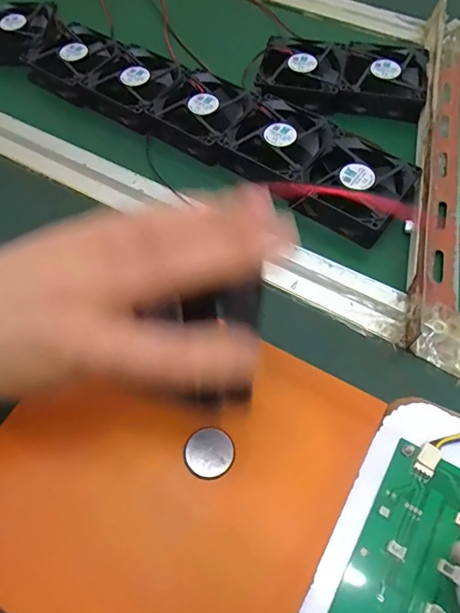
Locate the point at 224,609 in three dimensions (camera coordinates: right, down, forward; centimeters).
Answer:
(-0.3, 16.1, 24.2)

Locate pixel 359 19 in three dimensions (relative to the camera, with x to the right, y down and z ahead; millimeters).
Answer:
(145, -320, 511)

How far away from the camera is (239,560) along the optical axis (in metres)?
0.255

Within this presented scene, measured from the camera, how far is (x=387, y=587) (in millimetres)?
241

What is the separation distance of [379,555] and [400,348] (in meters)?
0.136

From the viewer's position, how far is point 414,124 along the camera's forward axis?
43.7 cm

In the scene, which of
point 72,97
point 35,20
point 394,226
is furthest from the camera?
point 35,20

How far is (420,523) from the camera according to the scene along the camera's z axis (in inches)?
9.98

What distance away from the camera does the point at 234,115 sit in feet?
1.399

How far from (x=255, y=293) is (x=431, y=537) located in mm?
170

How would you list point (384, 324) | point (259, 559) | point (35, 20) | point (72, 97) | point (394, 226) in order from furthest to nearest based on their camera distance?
point (35, 20) > point (72, 97) > point (394, 226) > point (384, 324) > point (259, 559)

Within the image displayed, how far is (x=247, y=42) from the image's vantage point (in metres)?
0.628

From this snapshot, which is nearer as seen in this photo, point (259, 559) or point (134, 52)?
point (259, 559)

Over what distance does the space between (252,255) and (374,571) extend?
0.186 meters

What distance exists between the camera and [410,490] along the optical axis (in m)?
0.261

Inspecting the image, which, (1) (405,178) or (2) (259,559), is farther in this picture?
(1) (405,178)

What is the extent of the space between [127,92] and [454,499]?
0.419 m

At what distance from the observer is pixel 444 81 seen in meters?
0.452

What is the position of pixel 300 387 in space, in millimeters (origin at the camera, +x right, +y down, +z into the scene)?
(43, 50, 283)

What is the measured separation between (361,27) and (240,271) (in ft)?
1.509

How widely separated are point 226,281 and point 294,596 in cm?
17.7

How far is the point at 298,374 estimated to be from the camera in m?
0.284
